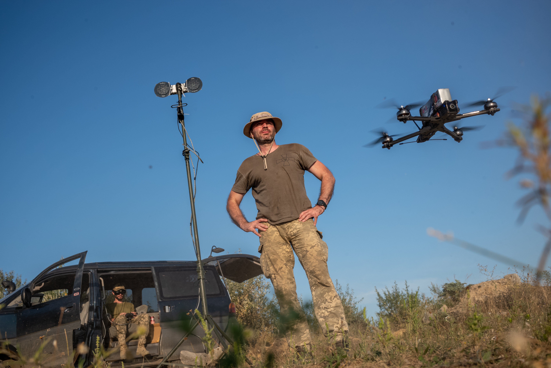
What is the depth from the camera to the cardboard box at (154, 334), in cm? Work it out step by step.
Edges: (155, 323), (152, 343)
Actual size across the view ≈ 33.7 cm
Apparent size = √((155 − 152)² + (343 − 323)²) = 20 px
Focal length ≈ 380 px
Distance from the camera = focal length × actual size / apparent size = 380 × 33.7 / 20 = 640.3 cm
